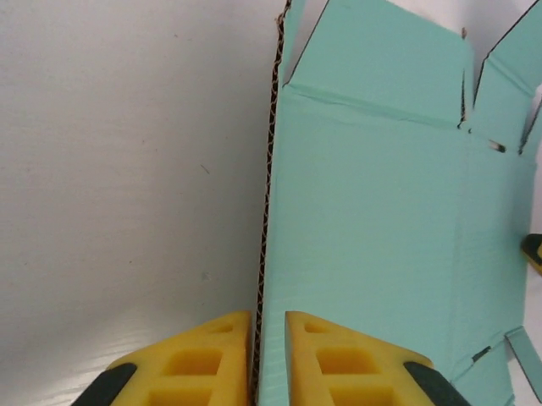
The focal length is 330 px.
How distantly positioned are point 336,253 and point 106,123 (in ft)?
0.328

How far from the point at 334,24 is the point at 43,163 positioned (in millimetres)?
119

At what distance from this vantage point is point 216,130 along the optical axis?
0.114 metres

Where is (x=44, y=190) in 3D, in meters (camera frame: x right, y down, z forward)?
(-0.060, -0.003, 0.088)

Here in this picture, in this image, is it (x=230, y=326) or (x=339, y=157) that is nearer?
(x=230, y=326)

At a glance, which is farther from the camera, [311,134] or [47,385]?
[311,134]

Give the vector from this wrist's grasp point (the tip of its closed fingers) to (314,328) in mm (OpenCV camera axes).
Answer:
(9, -4, -13)

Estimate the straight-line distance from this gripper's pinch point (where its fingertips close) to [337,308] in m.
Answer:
0.059

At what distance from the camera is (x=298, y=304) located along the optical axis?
0.434 feet

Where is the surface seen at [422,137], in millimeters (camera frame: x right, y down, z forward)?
(81, -34, 173)

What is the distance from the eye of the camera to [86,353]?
96 millimetres

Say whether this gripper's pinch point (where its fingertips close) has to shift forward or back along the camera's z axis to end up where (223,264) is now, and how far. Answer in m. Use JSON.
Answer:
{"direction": "forward", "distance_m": 0.026}

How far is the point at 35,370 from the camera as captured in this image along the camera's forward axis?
89mm

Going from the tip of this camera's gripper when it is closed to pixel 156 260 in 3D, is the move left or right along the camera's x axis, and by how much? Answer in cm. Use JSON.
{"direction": "left", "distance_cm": 3.7}

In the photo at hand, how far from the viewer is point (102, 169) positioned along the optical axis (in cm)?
9.5

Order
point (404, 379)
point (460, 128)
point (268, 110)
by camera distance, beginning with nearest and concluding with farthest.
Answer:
point (404, 379), point (268, 110), point (460, 128)

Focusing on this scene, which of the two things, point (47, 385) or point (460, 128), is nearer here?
point (47, 385)

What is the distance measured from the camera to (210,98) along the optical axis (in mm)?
112

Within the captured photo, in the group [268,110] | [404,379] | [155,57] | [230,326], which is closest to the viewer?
[404,379]

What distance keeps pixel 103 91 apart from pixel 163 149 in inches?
0.91

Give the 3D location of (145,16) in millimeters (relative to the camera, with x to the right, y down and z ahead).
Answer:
(-37, -56, 99)

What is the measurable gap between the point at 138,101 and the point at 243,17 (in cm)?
5.0

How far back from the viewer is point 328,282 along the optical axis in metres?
0.141

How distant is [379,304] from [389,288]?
0.033 ft

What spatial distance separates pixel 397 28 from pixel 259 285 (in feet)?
0.447

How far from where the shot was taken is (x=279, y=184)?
126mm

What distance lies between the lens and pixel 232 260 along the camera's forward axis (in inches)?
4.77
